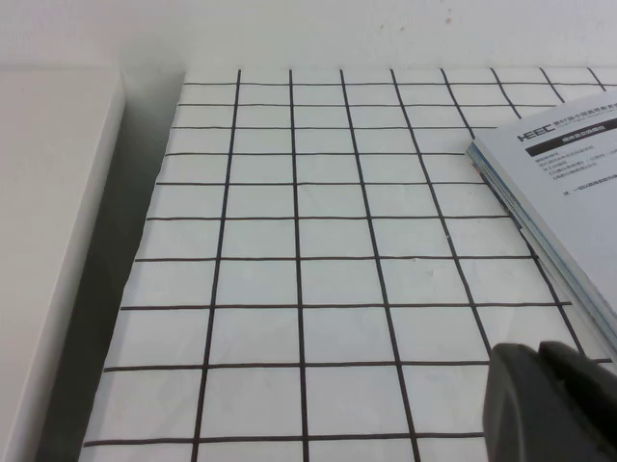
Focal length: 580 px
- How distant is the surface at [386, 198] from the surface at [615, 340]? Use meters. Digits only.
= 0.172
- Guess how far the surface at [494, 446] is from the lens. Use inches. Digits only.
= 4.2
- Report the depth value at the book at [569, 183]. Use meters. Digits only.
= 0.412
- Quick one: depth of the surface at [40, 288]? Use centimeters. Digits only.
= 34.0
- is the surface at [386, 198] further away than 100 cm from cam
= No
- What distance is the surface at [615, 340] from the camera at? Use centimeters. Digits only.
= 31.6
